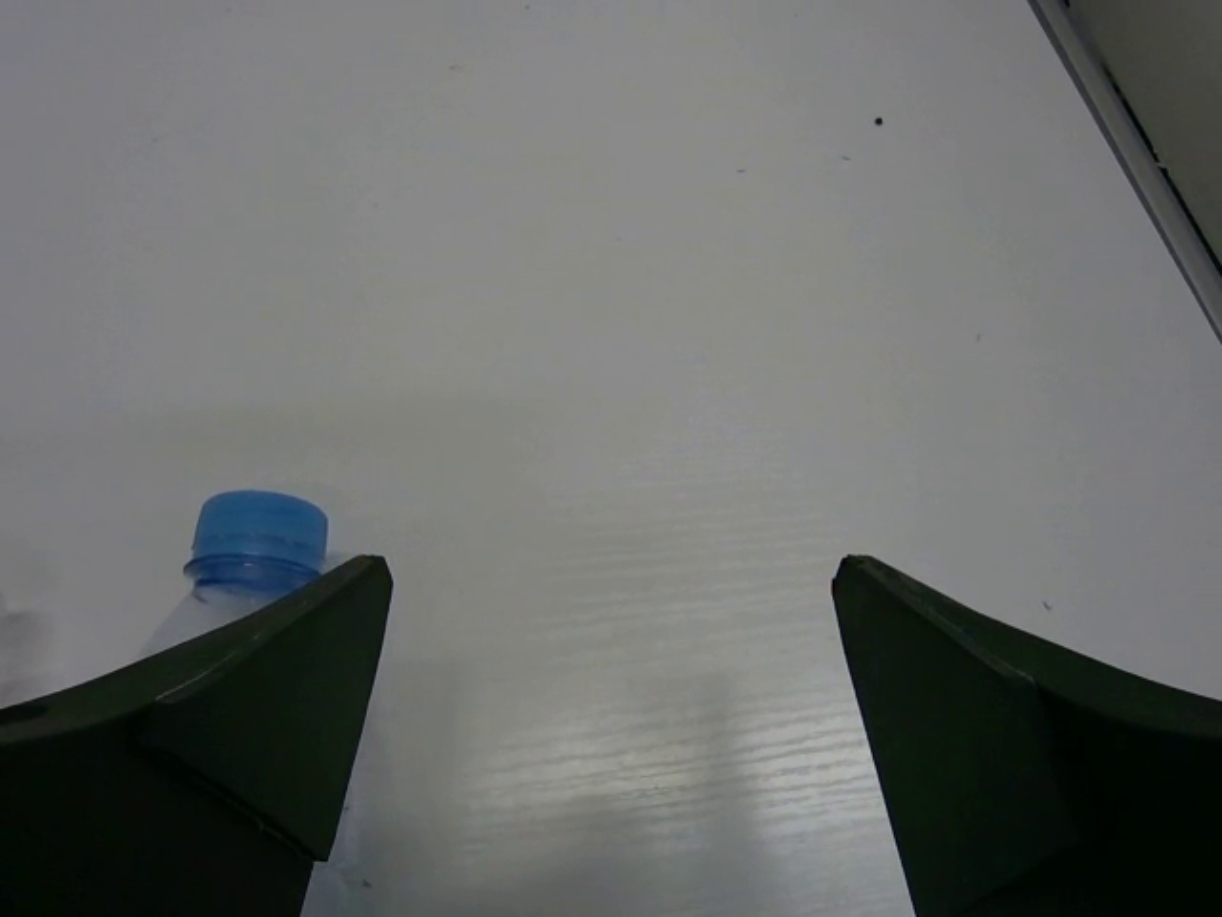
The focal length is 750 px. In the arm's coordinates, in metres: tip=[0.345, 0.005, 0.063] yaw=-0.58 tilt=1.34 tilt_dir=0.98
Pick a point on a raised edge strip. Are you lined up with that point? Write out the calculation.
Raised edge strip: pixel (1146, 155)
Going straight down, the gripper lands at: (610, 667)
Error right in the image ≈ 0.243 m
Error up in the image ≈ 0.228 m
Image right, in the arm's axes = (cos(yaw), sin(yaw)) = (cos(-0.58), sin(-0.58)) = (0.836, -0.548)
Image up, in the arm's axes = (-sin(yaw), cos(yaw)) = (0.548, 0.836)
Move = error right × image right + error up × image up = 0.243 × (0.836, -0.548) + 0.228 × (0.548, 0.836) = (0.328, 0.057) m
Goal = tip + move = (0.345, 0.005) + (0.328, 0.057) = (0.673, 0.062) m
Length of the move = √(0.328² + 0.057²) = 0.333 m
Lined up (within 0.02 m)? 0.333 ≥ 0.02, so no
